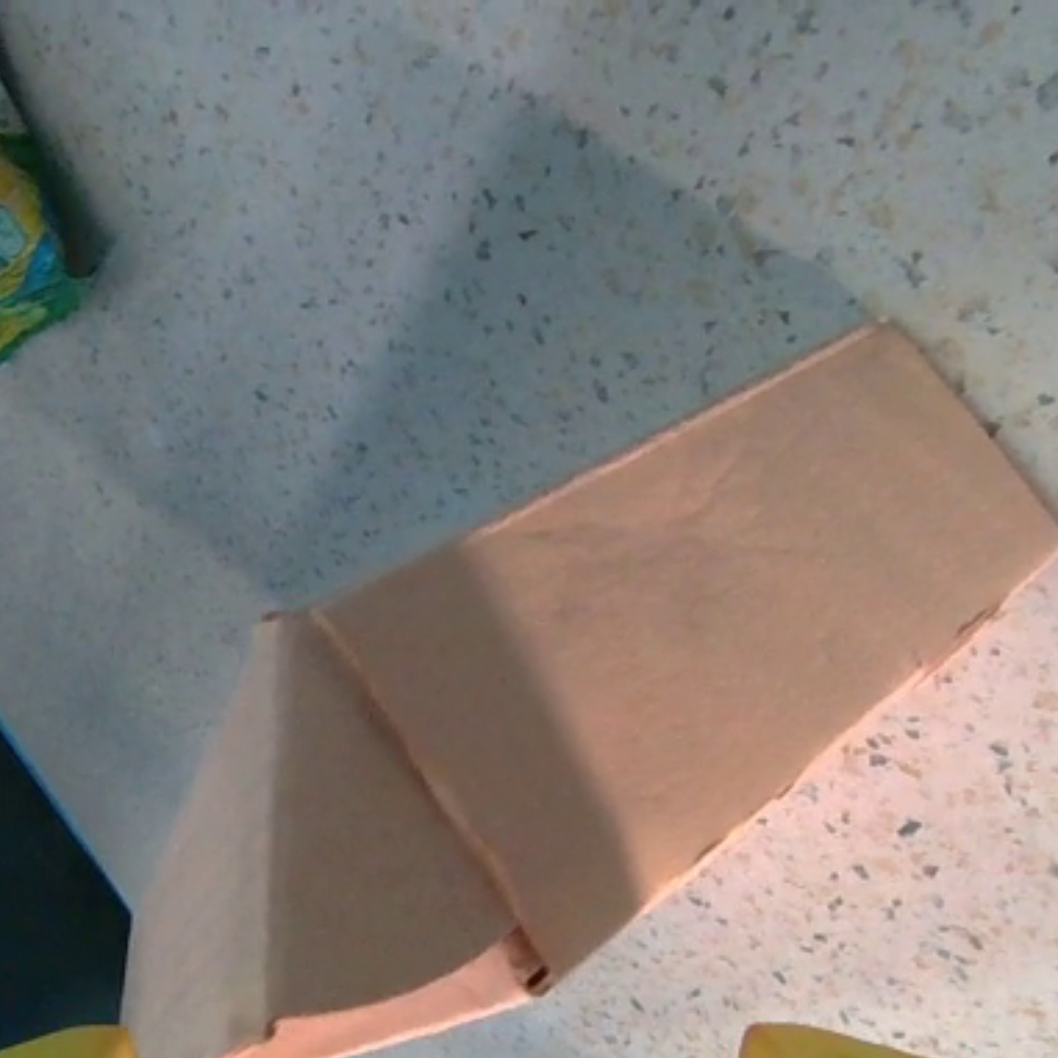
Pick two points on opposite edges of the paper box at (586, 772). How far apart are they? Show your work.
Real size ≈ 4.2 cm
Opposite edges: (472, 535), (651, 905)
Size in pixels = √((651 - 472)² + (905 - 535)²) = 411 px
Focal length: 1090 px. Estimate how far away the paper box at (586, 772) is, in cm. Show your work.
Distance = focal length × real size / size in pixels = 1090 × 4.2 / 411 = 11.1 cm
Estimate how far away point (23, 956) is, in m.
0.762
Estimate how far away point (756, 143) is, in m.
0.152
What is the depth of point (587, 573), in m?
0.117
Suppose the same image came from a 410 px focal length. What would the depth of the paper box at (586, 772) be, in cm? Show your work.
Distance = focal length × real size / size in pixels = 410 × 4.2 / 411 = 4.2 cm
